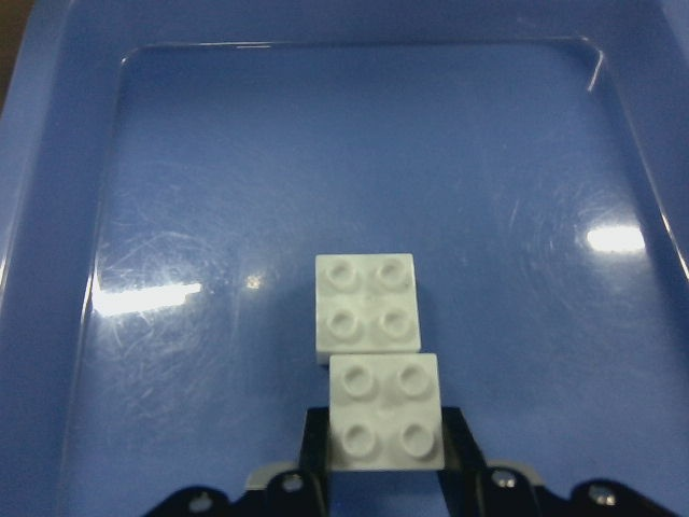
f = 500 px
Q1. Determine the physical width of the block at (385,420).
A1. 1.2 inches

